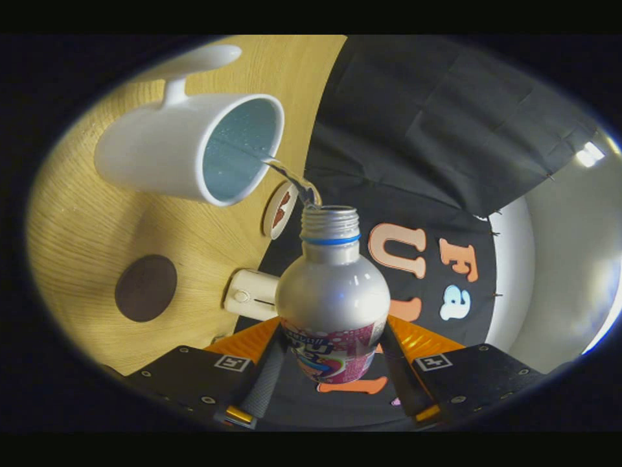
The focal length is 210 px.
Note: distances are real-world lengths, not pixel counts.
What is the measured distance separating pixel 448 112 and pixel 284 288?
0.76 meters

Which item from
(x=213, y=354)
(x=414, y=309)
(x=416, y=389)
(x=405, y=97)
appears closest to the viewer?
(x=416, y=389)

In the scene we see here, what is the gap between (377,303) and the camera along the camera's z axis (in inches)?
3.87

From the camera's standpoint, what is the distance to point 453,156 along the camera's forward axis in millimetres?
629

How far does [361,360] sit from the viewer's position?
0.11m

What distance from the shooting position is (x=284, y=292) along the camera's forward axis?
106 mm

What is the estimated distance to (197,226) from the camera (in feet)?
0.71

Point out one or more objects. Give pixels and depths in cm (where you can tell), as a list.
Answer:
- bottle (332, 292): 9.5 cm
- wooden table (82, 220)
- dark round coaster (146, 287)
- white cup (186, 146): 6.3 cm
- black cloth wall (426, 117): 52.4 cm

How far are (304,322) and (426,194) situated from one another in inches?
37.18

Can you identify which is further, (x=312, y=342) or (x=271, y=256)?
(x=271, y=256)

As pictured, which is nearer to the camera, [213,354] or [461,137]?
[213,354]

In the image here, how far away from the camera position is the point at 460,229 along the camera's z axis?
2.758ft

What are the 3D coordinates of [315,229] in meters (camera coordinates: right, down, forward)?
(0.002, -0.002, 0.098)

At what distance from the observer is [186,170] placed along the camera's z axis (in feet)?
0.23

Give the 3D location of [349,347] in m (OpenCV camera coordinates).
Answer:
(0.020, 0.071, 0.097)

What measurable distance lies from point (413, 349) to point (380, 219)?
2.543 ft

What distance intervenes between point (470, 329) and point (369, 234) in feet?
2.33

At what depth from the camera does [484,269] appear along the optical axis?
783mm
